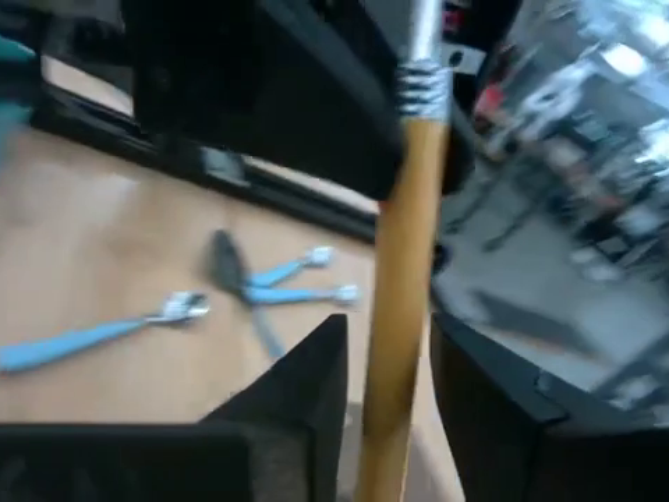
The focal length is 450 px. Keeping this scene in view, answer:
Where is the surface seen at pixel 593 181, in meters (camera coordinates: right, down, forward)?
(2.380, -0.635, 4.086)

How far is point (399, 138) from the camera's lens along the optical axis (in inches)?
2.99

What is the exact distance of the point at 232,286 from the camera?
16.58 inches

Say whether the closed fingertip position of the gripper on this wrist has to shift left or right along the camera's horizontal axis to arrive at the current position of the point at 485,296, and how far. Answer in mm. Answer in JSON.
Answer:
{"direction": "right", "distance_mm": 1011}

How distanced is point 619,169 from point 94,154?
4566 millimetres

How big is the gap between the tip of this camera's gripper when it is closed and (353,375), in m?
0.34

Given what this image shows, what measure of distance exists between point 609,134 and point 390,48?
4712mm

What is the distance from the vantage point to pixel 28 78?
117 mm

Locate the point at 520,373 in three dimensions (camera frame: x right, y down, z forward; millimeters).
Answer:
(30, 20, 73)

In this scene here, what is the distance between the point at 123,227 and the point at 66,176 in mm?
76

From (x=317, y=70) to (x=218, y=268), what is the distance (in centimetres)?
35.9

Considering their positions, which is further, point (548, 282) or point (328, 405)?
point (548, 282)

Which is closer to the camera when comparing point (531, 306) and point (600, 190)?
point (531, 306)

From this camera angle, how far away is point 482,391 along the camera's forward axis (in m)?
0.07

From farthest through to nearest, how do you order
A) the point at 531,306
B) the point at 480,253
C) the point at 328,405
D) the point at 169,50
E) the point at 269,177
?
the point at 480,253 → the point at 531,306 → the point at 269,177 → the point at 169,50 → the point at 328,405

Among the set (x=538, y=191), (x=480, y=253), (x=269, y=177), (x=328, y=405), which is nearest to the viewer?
(x=328, y=405)

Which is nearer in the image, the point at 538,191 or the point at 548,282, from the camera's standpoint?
the point at 548,282

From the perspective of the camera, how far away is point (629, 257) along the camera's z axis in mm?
4083

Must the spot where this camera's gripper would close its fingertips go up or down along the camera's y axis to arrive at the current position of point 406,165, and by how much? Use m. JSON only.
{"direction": "up", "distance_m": 0.034}

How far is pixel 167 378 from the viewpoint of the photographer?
1.050ft

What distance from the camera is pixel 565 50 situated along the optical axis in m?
4.04

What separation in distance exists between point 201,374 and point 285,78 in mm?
294

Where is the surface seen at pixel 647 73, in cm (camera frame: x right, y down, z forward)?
(277.0, -157.4, 390.7)

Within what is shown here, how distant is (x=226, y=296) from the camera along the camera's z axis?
41.7 centimetres

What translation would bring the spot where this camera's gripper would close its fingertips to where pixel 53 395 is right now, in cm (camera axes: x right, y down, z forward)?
(-18.1, 6.7, 16.2)

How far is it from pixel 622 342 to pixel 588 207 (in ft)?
4.41

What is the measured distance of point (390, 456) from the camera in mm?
95
